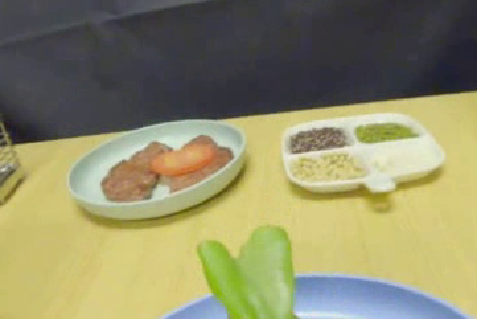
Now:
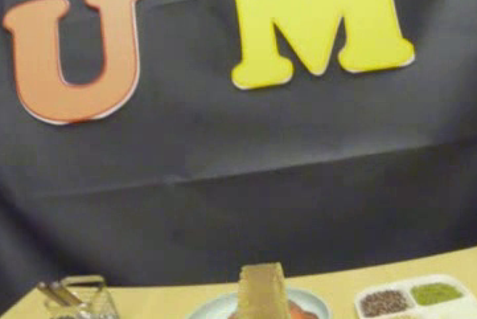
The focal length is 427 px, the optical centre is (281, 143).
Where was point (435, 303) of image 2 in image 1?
[381, 142]
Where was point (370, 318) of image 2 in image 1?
[296, 154]
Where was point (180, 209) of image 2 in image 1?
[108, 55]
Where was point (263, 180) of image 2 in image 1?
[197, 17]
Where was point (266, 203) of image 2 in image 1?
[200, 43]
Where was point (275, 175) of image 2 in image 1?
[210, 11]
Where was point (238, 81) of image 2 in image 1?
out of view
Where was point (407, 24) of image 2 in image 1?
out of view
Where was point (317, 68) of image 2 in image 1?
out of view
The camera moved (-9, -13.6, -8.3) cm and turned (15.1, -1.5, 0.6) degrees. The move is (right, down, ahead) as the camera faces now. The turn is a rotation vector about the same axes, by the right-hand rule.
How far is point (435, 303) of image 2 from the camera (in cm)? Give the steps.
In image 1: (381, 142)
Lens distortion: too large to triangulate
Estimated depth ≈ 51.4 cm
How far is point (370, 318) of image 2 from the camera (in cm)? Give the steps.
In image 1: (296, 154)
Lens distortion: too large to triangulate
Estimated depth ≈ 51.3 cm
